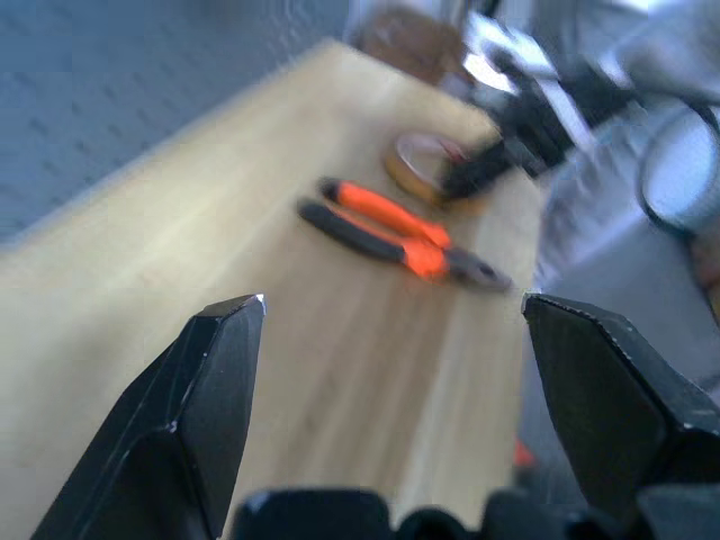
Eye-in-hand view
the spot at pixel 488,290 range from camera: 32.6cm.
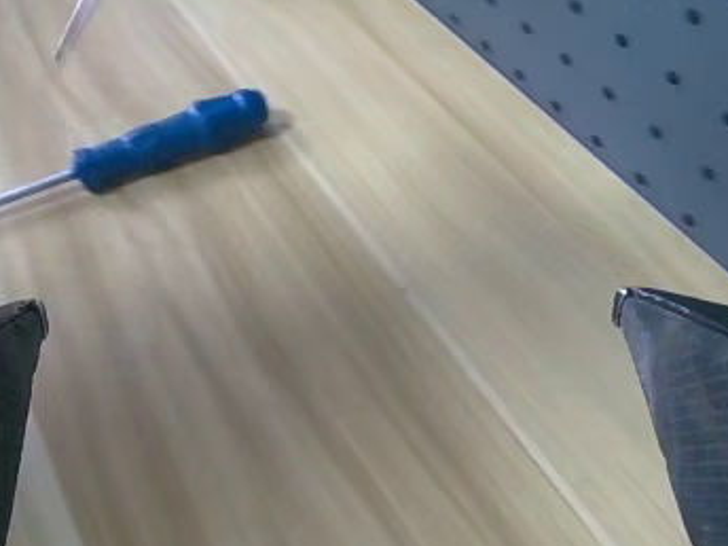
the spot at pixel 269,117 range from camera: 37.5cm.
